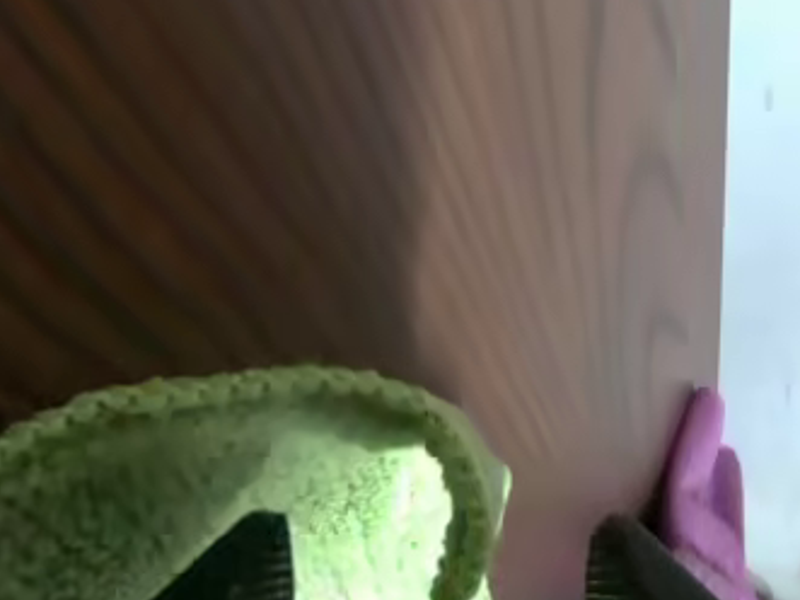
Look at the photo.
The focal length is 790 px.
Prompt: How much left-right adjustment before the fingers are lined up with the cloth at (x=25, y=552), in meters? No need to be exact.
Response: Best guess: 0.04 m left.

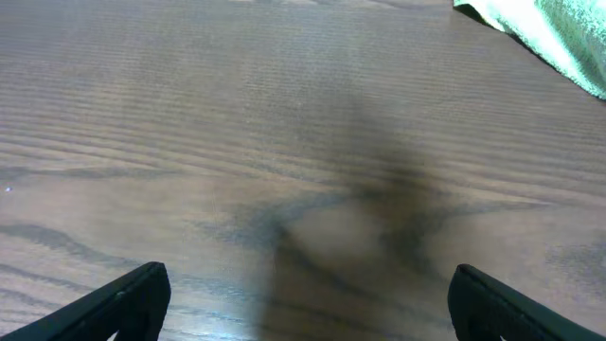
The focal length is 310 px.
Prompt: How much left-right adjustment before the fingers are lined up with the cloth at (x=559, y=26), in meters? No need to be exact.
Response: Best guess: 0.20 m right.

